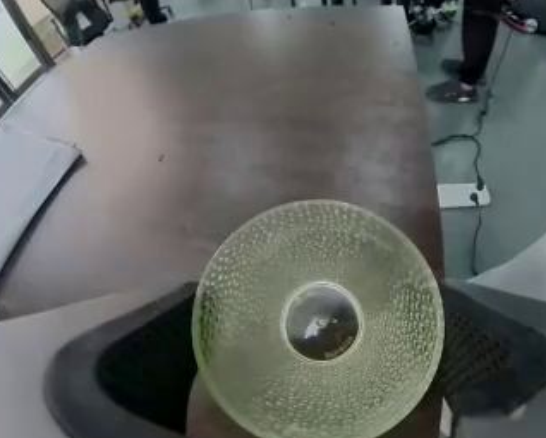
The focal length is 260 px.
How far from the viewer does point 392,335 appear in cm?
9.4

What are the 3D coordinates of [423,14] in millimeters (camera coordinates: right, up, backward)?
(1127, 1518, -1358)

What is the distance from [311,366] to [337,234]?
2.21 inches

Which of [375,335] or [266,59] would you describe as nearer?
[375,335]

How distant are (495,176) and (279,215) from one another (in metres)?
1.232

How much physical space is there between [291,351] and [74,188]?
0.306 meters

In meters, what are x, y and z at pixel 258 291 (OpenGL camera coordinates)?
(-0.006, -0.030, -0.109)

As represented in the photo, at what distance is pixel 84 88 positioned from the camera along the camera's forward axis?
0.405 m

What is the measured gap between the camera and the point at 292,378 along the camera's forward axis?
10.1 centimetres

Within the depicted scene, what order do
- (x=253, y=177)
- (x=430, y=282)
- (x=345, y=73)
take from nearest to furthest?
(x=430, y=282), (x=253, y=177), (x=345, y=73)

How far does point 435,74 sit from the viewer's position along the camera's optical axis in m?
1.224

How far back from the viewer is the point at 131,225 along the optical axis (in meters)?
0.232

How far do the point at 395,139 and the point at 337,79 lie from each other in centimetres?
11.2

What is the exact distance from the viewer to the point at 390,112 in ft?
0.735

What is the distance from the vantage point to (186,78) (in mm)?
332

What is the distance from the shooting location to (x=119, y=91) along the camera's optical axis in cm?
36.0

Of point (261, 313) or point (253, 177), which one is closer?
point (261, 313)

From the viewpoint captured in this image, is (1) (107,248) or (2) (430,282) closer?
(2) (430,282)

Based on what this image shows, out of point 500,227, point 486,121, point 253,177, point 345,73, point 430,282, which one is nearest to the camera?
point 430,282

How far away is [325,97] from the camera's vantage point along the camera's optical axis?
0.254m

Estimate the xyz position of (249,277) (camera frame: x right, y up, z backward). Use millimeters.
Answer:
(-9, -24, -108)

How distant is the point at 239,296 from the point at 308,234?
3.7 cm

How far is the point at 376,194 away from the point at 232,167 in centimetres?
13.0
